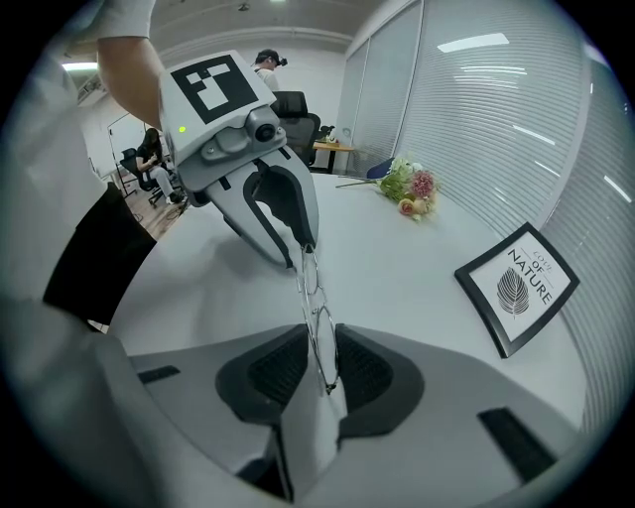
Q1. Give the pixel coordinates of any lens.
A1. (x=311, y=277)

